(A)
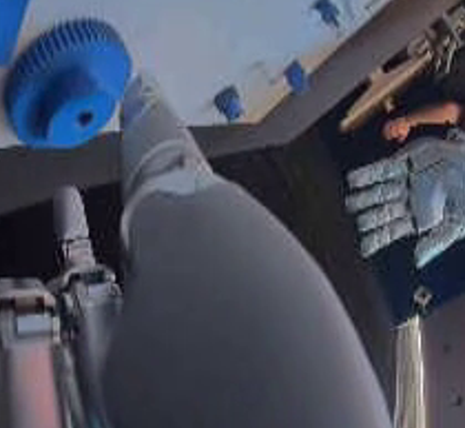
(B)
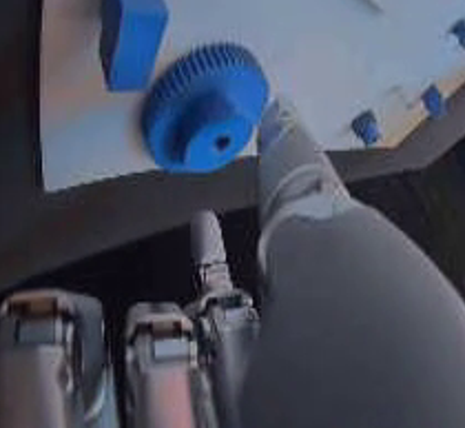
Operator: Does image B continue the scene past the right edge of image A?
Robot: No
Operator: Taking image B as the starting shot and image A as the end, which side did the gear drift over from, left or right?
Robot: Right
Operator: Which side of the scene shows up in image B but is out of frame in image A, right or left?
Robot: Left
